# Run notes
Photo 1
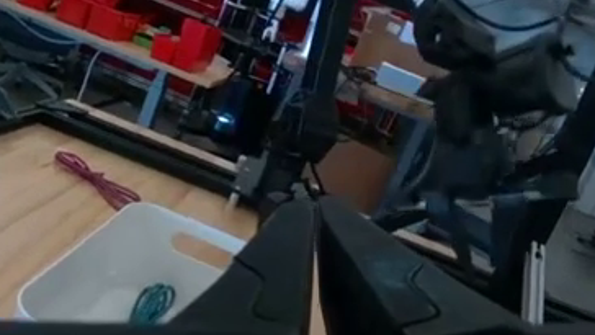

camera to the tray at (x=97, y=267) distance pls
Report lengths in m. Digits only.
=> 0.41
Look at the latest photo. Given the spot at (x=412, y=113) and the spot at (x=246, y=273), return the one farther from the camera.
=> spot at (x=412, y=113)
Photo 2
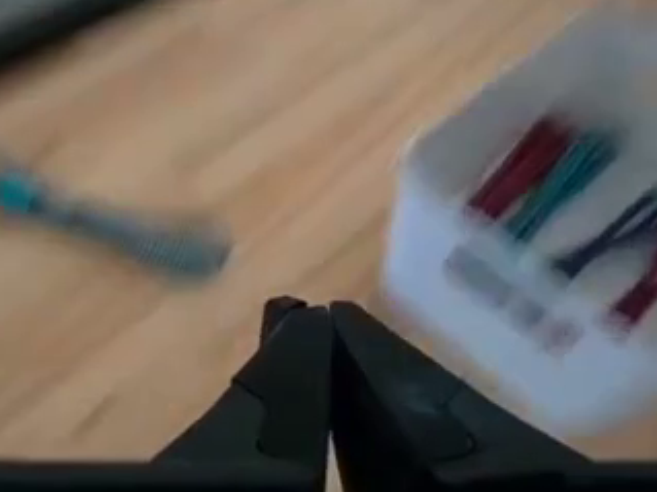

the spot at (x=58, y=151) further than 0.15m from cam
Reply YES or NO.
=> YES
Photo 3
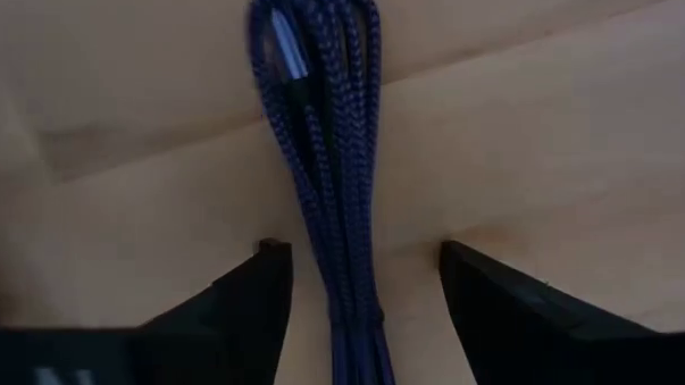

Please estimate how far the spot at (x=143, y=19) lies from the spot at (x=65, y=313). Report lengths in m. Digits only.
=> 0.10
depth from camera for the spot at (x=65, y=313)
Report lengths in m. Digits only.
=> 0.12
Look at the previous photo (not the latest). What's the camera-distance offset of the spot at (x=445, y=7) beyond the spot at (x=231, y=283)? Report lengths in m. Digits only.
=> 0.19
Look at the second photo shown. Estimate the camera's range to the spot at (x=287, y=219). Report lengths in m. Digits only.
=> 0.36
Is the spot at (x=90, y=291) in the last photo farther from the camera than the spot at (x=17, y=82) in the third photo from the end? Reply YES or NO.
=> NO
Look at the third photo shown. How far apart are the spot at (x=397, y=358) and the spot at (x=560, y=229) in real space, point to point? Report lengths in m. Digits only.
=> 0.07
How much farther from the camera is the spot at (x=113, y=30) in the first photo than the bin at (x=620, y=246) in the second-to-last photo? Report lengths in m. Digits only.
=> 1.88
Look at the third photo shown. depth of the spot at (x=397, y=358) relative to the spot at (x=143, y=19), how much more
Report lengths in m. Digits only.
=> 0.03
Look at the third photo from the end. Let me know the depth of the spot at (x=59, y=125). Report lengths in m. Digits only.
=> 0.82
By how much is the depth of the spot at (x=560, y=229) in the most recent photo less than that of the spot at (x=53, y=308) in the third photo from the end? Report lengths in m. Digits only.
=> 0.23
